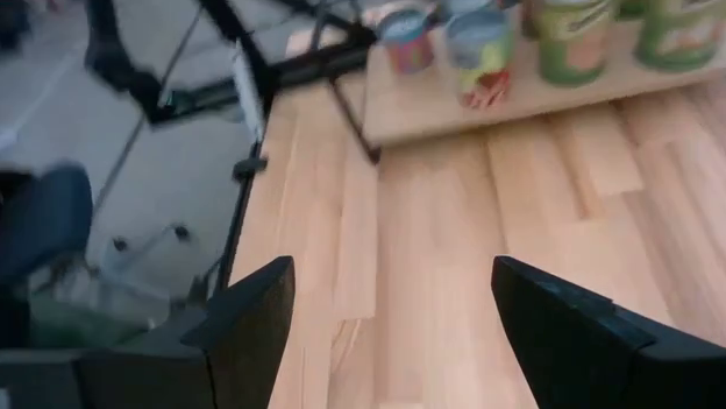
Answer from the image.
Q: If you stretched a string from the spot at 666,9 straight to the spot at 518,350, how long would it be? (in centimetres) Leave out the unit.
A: 39.4
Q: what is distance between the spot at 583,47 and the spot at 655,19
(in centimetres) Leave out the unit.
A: 6.4
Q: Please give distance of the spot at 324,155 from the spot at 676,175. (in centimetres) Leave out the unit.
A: 40.6
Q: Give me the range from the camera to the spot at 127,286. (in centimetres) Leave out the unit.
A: 156.3
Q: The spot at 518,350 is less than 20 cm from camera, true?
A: Yes.
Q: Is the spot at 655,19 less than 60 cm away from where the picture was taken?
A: Yes.
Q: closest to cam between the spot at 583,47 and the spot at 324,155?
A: spot at 583,47
